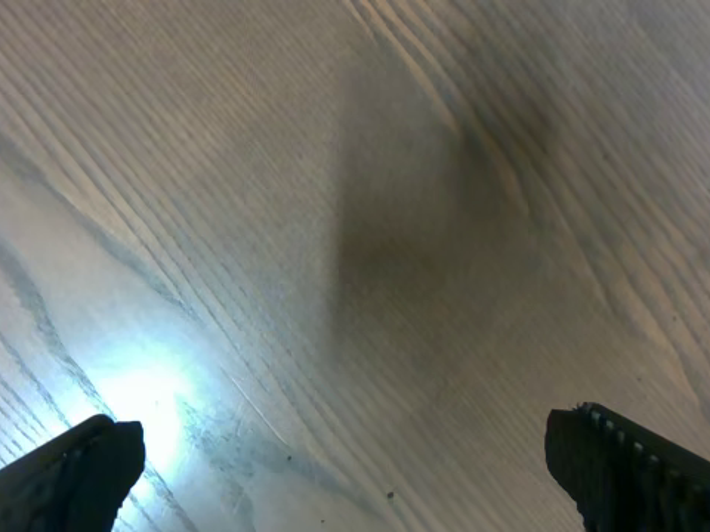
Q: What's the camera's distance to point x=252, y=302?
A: 26cm
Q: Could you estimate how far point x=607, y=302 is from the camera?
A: 29cm
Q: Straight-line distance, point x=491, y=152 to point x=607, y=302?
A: 11cm
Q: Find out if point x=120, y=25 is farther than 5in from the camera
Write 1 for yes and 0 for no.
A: 1
